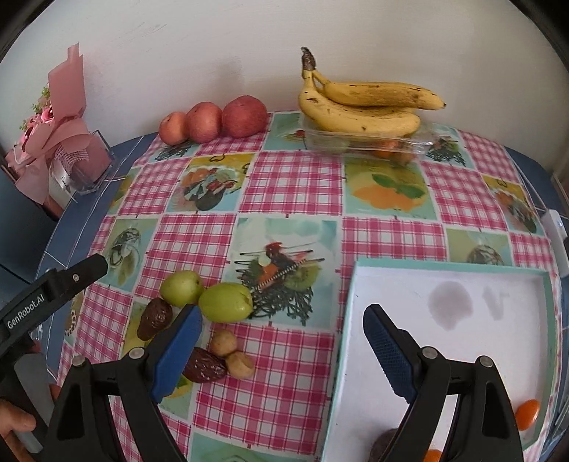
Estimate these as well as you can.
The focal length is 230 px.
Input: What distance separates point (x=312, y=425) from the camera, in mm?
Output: 138 mm
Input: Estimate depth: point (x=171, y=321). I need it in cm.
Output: 19.9 cm
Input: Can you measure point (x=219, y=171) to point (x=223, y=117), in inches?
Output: 4.0 in
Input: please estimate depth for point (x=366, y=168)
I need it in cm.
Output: 27.6 cm
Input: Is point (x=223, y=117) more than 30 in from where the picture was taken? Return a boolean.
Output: false
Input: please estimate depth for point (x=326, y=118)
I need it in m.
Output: 0.239 m
